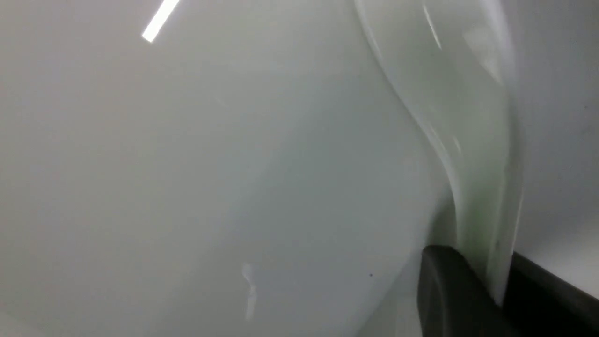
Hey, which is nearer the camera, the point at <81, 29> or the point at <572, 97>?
point at <81, 29>

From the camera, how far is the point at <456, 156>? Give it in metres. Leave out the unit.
0.119

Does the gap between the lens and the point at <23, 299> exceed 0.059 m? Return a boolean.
True

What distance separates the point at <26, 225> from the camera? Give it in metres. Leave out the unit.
0.101

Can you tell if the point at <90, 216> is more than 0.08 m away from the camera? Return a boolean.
True

